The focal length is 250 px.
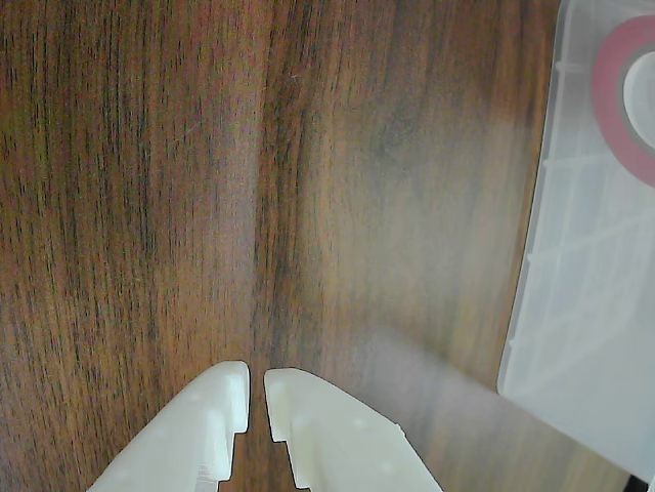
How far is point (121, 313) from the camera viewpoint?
0.397 ft

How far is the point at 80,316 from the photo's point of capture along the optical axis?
0.378 ft

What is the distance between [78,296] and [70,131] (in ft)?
0.23

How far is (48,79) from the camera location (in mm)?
96

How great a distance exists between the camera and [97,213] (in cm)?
11.0

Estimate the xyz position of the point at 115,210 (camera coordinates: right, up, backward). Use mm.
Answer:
(-92, 16, -112)

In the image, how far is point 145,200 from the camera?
0.12m

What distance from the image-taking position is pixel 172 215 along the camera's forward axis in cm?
12.1

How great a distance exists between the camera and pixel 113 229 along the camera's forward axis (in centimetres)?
11.3

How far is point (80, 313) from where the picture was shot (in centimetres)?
11.5

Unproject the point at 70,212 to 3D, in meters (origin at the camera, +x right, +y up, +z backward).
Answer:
(-0.107, 0.014, -0.106)
